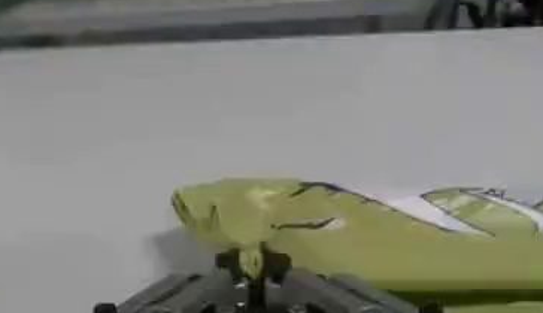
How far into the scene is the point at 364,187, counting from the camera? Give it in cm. 32.6 cm
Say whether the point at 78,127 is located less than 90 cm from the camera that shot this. Yep
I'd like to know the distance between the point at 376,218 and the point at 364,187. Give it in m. 0.049 m
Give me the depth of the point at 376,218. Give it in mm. 280 mm
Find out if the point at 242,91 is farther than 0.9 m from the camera Nope
